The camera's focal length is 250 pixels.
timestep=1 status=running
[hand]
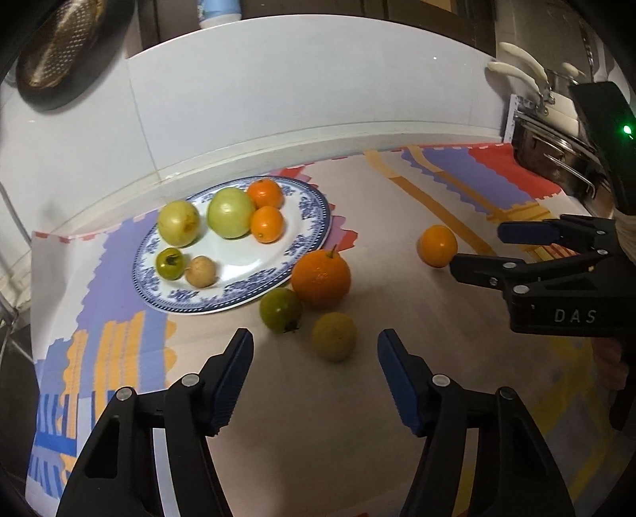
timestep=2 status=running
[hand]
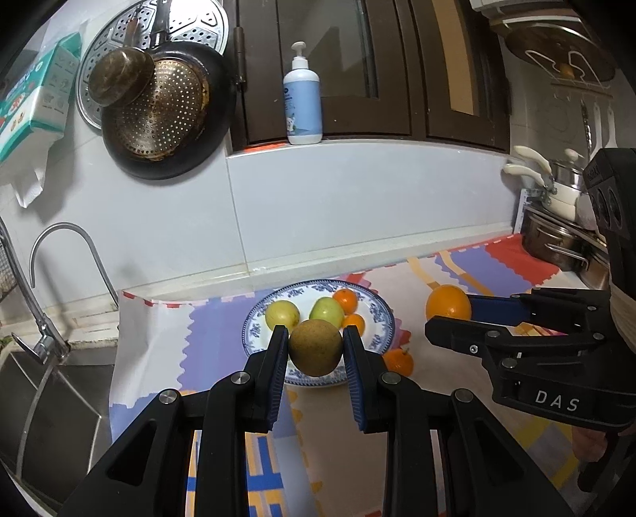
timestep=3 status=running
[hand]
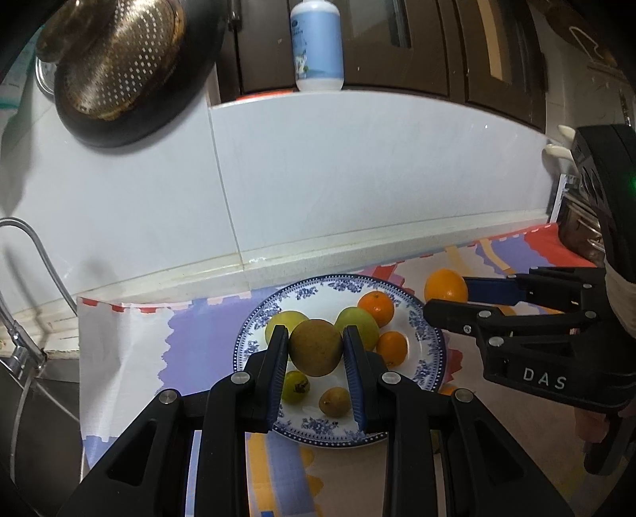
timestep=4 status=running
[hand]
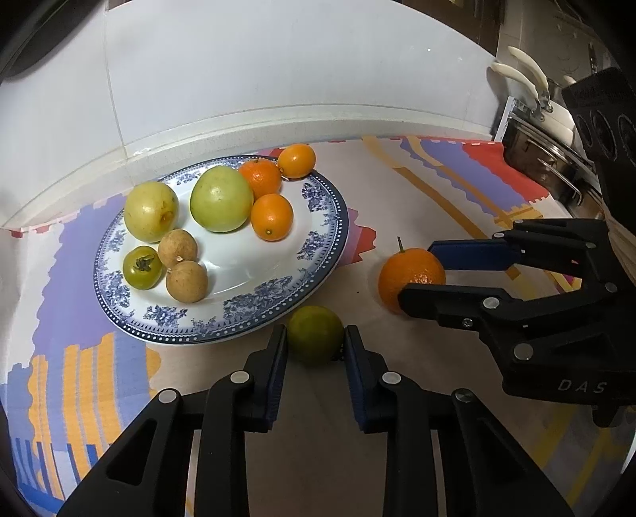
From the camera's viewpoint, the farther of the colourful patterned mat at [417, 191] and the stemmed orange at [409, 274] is the colourful patterned mat.
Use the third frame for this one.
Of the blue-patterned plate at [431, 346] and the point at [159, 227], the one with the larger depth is the point at [159, 227].
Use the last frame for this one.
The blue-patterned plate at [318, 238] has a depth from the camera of 16.9 centimetres.
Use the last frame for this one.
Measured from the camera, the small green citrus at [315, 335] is 10.7 centimetres away.
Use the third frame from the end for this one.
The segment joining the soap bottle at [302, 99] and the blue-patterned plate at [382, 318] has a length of 35.6 centimetres.
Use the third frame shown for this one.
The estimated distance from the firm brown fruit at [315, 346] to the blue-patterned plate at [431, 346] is 16.9 centimetres.
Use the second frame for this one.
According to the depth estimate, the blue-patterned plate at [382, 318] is 33.9 centimetres from the camera.
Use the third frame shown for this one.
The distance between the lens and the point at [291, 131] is 23.7 centimetres.
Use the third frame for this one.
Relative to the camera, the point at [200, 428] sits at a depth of 6.4 centimetres.
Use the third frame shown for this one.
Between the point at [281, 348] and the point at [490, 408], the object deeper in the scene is the point at [490, 408].
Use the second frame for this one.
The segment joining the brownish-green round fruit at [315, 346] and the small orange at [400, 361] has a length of 17.9 centimetres.
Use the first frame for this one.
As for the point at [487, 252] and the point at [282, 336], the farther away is the point at [487, 252].
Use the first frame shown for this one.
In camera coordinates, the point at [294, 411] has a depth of 12.2 centimetres.
